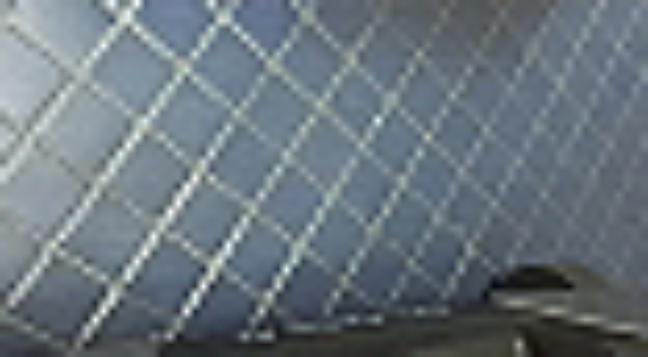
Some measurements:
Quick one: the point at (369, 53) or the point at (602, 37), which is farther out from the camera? the point at (602, 37)
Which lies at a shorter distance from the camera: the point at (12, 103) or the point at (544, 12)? the point at (12, 103)
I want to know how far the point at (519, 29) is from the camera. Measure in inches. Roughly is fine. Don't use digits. thirty inches
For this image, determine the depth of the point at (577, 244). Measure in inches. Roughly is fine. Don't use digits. thirty-one inches
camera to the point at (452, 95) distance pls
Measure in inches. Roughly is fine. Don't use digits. twenty-eight inches
